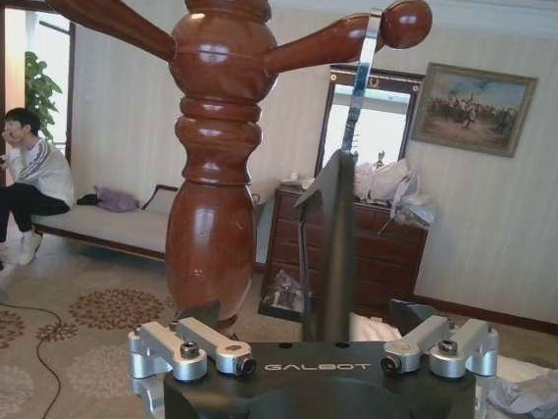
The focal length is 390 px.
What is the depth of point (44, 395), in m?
1.713
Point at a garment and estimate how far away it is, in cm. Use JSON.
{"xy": [42, 168], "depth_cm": 290.1}
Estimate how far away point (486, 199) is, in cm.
315.3
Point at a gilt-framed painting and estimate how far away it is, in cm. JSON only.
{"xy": [472, 109], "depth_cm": 303.8}
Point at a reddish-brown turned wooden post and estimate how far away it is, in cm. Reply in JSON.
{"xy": [223, 53], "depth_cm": 27.6}
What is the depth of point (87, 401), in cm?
172.3
